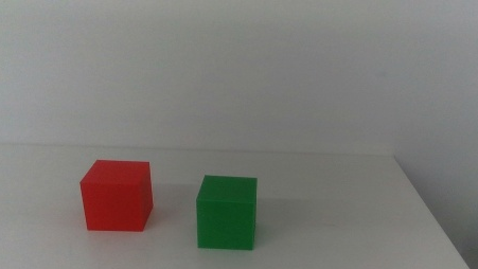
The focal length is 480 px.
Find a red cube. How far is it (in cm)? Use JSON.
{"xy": [117, 195], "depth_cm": 44.0}
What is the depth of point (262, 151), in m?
0.649
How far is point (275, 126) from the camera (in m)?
0.642
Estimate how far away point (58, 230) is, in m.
0.446
